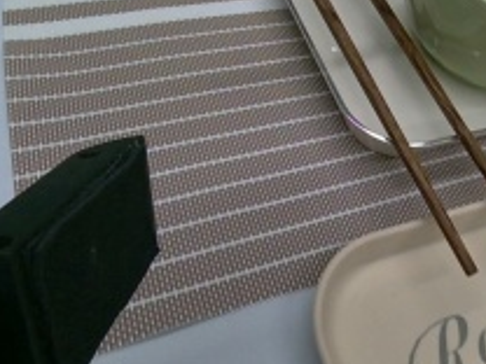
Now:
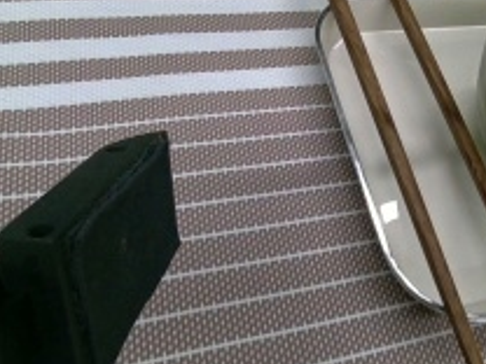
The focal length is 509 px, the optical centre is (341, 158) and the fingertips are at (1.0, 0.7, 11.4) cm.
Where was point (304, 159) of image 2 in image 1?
[274, 60]
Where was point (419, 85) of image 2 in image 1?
[362, 1]
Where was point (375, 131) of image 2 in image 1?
[326, 28]
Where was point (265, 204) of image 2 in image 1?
[245, 92]
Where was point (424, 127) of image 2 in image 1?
[368, 30]
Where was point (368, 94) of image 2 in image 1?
[318, 2]
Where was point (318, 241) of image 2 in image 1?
[291, 115]
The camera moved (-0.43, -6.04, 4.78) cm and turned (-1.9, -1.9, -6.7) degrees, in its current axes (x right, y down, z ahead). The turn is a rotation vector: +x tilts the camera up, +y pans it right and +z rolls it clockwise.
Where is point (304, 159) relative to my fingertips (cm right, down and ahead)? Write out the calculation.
In image 1: (274, 60)
Lens distortion: small
Without the rotation = (274, 60) rotated by (1.9, 1.9, 6.7) degrees = (304, 37)
Disparity in y = 37 - 159 = -122 px
Pixels from centre = 37 - 158 = -121 px
Depth = (focal length · move down - pixels from centre · move ahead) / disparity = (509 · (-6.04) - (-121) · 4.78) / (-122) = (-3074.36 - (-578.38)) / (-122) = -2495.98 / (-122) = 20.5 cm
Right of the camera = (x - centre x) · depth / focal length = (304 - 341) · 20.5 / 509 = -1.5 cm
Down from the camera = (y - centre y) · depth / focal length = (159 - 158) · 20.5 / 509 = 0.0 cm
Offset = (right, down, depth) - fingertips = (-1.5, 0.0, 20.5) - (1.0, 0.7, 11.4) = (-2.5, -0.7, 9.1) cm
Between the fingers? no
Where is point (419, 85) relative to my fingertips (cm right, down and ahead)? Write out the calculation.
In image 1: (362, 1)
Lens distortion: small
Without the rotation = (362, 1) rotated by (1.9, 1.9, 6.7) degrees = (399, -13)
Disparity in y = -13 - 85 = -98 px
Pixels from centre = -13 - 158 = -171 px
Depth = (focal length · move down - pixels from centre · move ahead) / disparity = (509 · (-6.04) - (-171) · 4.78) / (-98) = (-3074.36 - (-817.38)) / (-98) = -2256.98 / (-98) = 23.0 cm
Right of the camera = (x - centre x) · depth / focal length = (419 - 341) · 23.0 / 509 = 3.5 cm
Down from the camera = (y - centre y) · depth / focal length = (85 - 158) · 23.0 / 509 = -3.3 cm
Offset = (right, down, depth) - fingertips = (3.5, -3.3, 23.0) - (1.0, 0.7, 11.4) = (2.5, -4.0, 11.6) cm
Between the fingers? no
